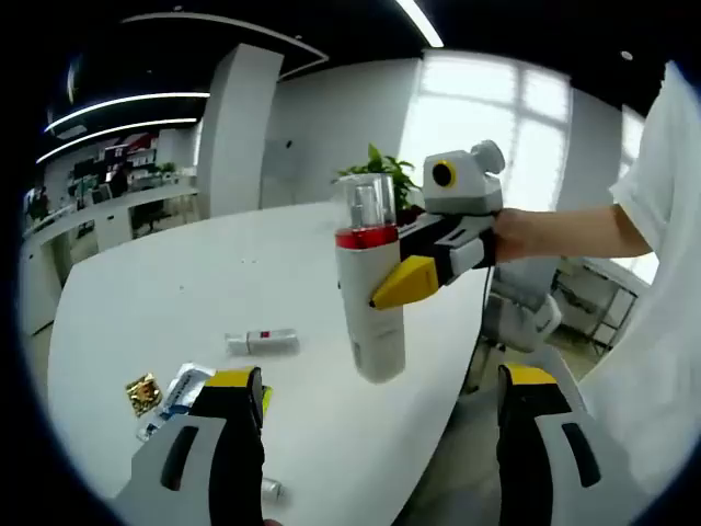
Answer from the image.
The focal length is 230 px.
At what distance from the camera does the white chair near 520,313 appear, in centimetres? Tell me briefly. Maybe 120.8 centimeters.
